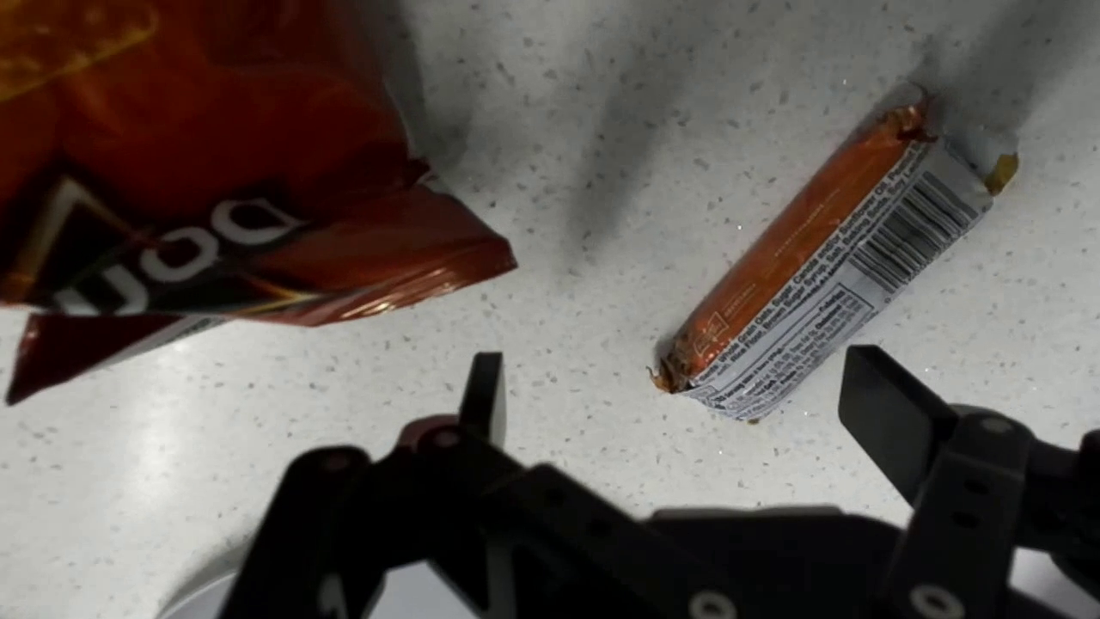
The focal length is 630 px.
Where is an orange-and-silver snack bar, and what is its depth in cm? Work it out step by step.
Location: (815, 274)
Edges: (784, 210), (885, 307)
Size in pixels = √((885 - 784)² + (307 - 210)²) = 140 px
Physical size ≈ 4.2 cm
Depth = focal length × physical size / size in pixels = 630 × 4.2 / 140 = 18.9 cm
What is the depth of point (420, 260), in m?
0.14
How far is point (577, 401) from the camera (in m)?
0.23
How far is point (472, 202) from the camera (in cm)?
18.8
